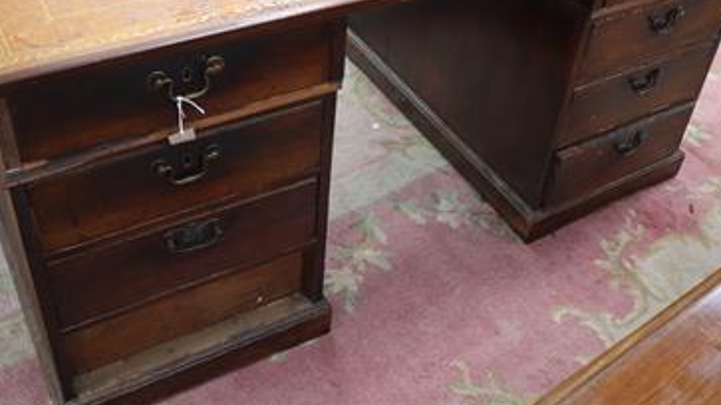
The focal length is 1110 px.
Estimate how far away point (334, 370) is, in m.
2.061
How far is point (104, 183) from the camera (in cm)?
166.2
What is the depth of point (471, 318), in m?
2.189
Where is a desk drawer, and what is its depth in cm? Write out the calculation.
Pixel: (153, 86)
Opposite edges: (14, 130), (332, 50)
Apparent size = √((332 − 14)² + (130 − 50)²) = 328 px
Actual size ≈ 47.4 cm
Depth = focal length × actual size / apparent size = 1110 × 47.4 / 328 = 160.4 cm
